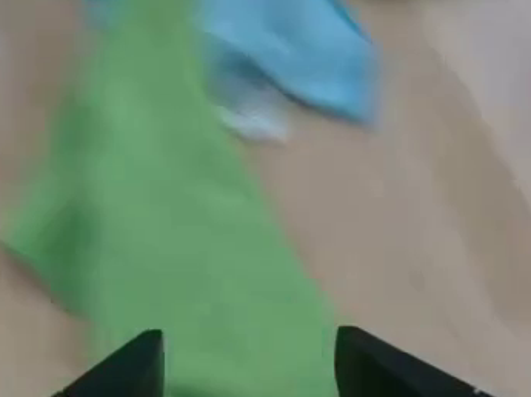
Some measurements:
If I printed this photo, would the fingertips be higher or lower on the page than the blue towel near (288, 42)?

lower

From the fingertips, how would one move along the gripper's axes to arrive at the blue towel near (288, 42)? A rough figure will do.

right 5 cm / up 8 cm / forward 29 cm

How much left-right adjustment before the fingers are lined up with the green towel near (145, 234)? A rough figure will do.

left 4 cm

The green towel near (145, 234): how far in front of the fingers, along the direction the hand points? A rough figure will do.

17 cm

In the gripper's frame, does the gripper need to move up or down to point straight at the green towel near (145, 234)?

down

